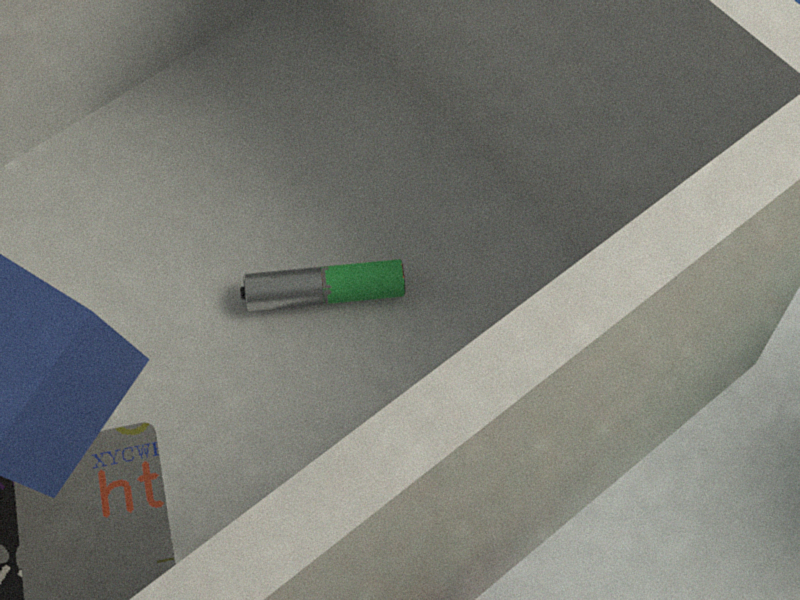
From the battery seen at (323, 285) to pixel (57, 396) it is 10.7 cm.
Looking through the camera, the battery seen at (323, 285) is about 35.2 cm away.
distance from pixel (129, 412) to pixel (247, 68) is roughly 12.0 cm
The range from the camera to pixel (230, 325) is 35.7 cm.
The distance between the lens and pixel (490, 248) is 37.0 cm.
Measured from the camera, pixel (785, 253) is 28.0 cm away.
